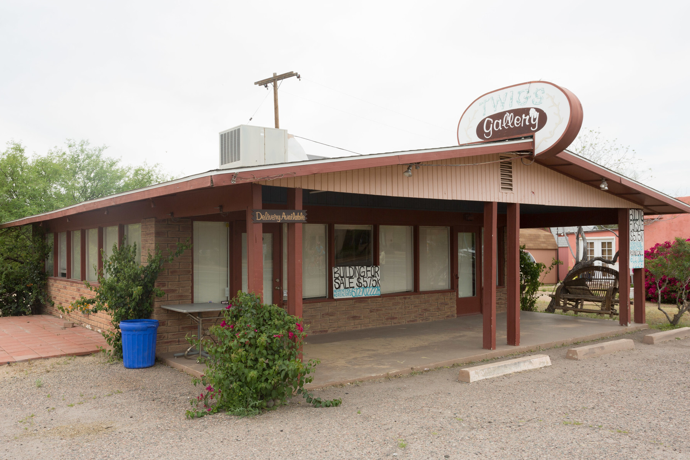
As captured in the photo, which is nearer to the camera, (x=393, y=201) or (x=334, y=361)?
(x=334, y=361)

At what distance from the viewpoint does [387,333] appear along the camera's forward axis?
9378 millimetres

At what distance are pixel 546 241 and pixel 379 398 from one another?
22.3 meters

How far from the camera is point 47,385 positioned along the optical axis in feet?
20.5

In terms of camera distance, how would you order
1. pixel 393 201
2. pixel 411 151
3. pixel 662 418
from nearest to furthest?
pixel 662 418, pixel 411 151, pixel 393 201

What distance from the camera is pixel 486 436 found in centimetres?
459

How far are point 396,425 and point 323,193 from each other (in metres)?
4.79

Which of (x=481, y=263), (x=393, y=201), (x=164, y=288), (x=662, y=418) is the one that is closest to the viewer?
(x=662, y=418)

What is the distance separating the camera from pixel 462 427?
4819 millimetres

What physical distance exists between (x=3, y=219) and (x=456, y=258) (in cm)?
1595

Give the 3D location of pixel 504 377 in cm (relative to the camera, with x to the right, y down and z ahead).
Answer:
(204, 189, 672)

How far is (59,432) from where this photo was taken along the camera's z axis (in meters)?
4.64

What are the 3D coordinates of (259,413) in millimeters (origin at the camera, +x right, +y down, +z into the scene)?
(-847, 1818, 5123)

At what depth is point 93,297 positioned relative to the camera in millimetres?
9994

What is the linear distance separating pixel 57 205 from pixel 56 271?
10.3 metres

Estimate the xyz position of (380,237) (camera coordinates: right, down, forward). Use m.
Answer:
(0.69, 0.15, 10.24)

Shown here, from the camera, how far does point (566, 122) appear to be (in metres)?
7.56

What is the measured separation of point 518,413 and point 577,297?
8.28 meters

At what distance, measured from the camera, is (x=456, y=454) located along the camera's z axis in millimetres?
4165

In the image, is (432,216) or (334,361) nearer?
(334,361)

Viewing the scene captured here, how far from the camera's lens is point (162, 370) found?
271 inches

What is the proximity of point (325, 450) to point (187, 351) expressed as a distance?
3641 mm

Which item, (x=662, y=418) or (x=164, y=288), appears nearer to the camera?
(x=662, y=418)
